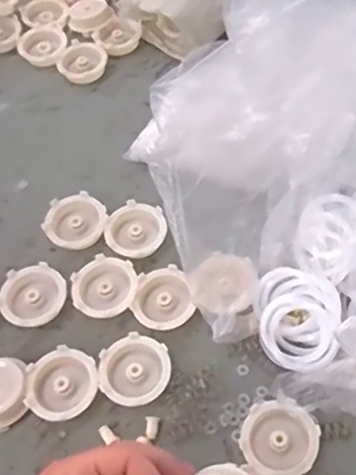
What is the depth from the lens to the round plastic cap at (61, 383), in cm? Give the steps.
Edge pixels: (61, 345), (61, 421)
Real size across the view ~ 5.9 cm
Size in the image = 421 - 345 = 76 px
Focal length ~ 580 px
Depth = focal length * real size / size in the image = 580 * 5.9 / 76 = 45.0 cm
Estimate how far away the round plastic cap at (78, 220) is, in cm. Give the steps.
Edge pixels: (42, 222), (106, 222)
Real size across the view ~ 5.8 cm
Size in the image = 106 - 42 = 64 px
Depth = focal length * real size / size in the image = 580 * 5.8 / 64 = 52.6 cm
